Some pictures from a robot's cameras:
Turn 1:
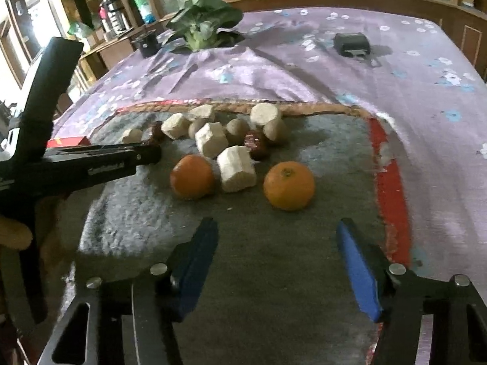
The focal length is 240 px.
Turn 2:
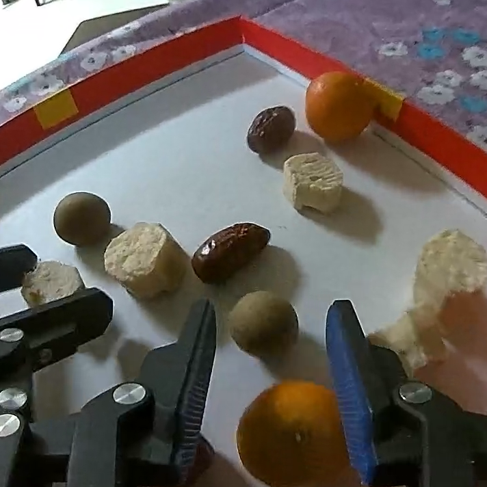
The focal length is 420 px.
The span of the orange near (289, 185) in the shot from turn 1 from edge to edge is 3 centimeters.
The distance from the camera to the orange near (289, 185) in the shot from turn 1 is 14 centimeters.
